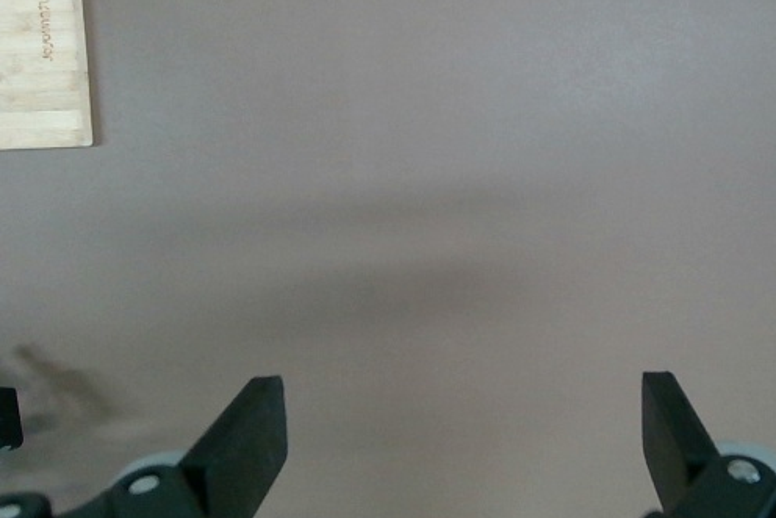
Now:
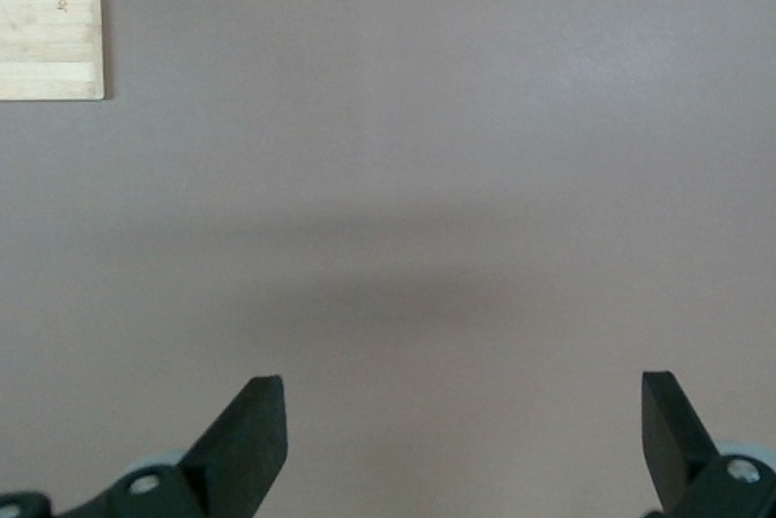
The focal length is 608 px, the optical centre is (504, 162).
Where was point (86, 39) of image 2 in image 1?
[73, 87]
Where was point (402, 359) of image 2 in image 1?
[401, 397]
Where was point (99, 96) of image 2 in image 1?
[87, 142]
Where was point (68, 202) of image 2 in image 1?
[60, 250]
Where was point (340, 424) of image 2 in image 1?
[340, 464]
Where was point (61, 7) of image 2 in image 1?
[46, 55]
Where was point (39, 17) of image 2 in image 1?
[25, 67]
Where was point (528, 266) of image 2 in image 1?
[523, 301]
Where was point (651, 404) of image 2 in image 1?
on the gripper
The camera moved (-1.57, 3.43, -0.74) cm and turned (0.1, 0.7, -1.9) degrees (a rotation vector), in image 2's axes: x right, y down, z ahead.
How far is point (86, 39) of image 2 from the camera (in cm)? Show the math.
In image 1: (73, 87)
Lens distortion: small
With the camera's turn undone = (73, 87) rotated by (-0.1, -0.7, 1.9) degrees = (65, 73)
Shift in y = 73 - 39 = 34 px
Pixels from centre = 73 - 162 = -89 px
Depth = (focal length × move down - pixels from centre × move ahead) / shift = (608 × 3.43 - (-89) × (-0.74)) / 34 = (2085.44 - 65.86) / 34 = 2019.58 / 34 = 59.4 cm
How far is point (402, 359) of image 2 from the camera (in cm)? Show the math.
In image 1: (401, 397)
Lens distortion: small
With the camera's turn undone = (401, 397) rotated by (-0.1, -0.7, 1.9) degrees = (385, 395)
Shift in y = 395 - 359 = 36 px
Pixels from centre = 395 - 162 = 233 px
Depth = (focal length × move down - pixels from centre × move ahead) / shift = (608 × 3.43 - 233 × (-0.74)) / 36 = (2085.44 - (-172.42)) / 36 = 2257.86 / 36 = 62.7 cm
